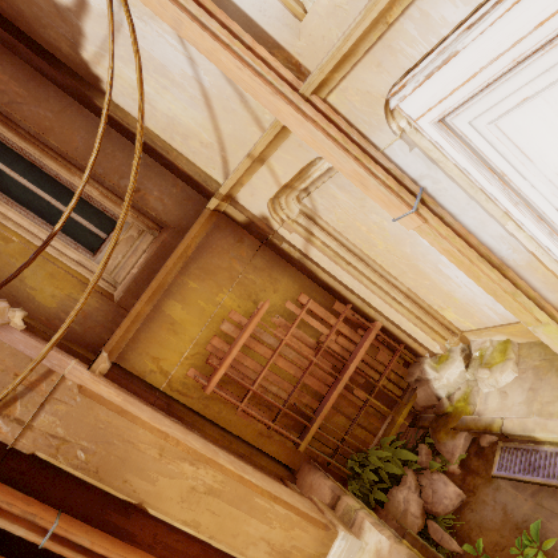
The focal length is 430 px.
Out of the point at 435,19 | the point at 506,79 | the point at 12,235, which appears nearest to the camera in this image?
the point at 435,19

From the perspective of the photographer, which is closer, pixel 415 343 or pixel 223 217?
pixel 223 217

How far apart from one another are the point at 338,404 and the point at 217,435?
1.86 m

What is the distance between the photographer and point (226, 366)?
227 inches

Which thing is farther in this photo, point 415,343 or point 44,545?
point 415,343

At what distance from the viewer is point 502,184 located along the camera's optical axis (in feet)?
12.7

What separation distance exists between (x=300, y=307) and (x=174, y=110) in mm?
3131

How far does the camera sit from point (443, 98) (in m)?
3.42

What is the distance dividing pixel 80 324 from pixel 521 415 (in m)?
5.78

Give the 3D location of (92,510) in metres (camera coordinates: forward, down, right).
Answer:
(4.04, 2.19, -1.76)

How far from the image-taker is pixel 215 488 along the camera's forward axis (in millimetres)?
4105

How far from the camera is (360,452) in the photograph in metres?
6.62

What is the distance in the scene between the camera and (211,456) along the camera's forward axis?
4.26 metres

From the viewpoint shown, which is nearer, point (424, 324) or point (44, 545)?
point (44, 545)

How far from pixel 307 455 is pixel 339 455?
0.51 m

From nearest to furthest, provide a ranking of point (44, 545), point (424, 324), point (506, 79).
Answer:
point (506, 79), point (44, 545), point (424, 324)

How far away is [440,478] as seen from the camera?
5.83 meters

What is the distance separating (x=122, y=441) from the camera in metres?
3.84

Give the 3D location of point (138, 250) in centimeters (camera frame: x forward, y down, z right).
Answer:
(598, -40, -198)

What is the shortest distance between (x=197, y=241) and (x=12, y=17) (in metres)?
3.39

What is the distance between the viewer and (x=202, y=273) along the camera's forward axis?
583 cm

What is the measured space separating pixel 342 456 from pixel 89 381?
4.07m

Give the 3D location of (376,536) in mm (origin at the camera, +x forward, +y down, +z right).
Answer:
(4447, 2674, 1014)
